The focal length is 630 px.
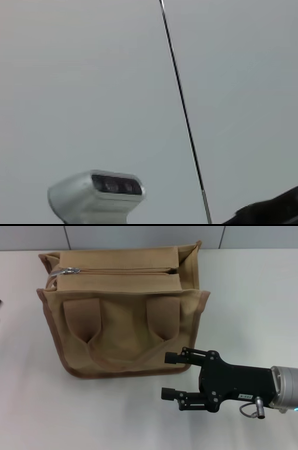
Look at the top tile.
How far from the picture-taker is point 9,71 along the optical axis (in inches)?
33.47

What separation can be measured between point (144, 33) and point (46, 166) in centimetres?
21.6

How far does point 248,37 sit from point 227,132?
5.15 inches

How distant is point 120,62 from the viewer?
85.0cm

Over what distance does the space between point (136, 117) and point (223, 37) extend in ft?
0.519

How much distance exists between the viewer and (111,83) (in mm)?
848

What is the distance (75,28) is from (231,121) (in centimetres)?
23.7

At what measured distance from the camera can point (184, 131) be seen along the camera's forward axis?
33.14 inches

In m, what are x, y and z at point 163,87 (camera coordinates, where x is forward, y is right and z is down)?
(0.847, 0.019, -0.033)

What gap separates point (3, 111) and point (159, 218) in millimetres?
243

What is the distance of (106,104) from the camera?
33.30 inches

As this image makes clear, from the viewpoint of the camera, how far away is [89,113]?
0.845m

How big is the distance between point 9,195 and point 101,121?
150mm

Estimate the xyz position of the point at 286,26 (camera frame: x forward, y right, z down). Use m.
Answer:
(0.850, 0.186, -0.115)

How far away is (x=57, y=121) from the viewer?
844 millimetres

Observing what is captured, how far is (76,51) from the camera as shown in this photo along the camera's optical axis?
2.794 ft

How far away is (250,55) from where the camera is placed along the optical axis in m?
0.848

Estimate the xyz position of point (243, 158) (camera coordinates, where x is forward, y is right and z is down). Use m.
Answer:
(0.838, 0.125, 0.062)
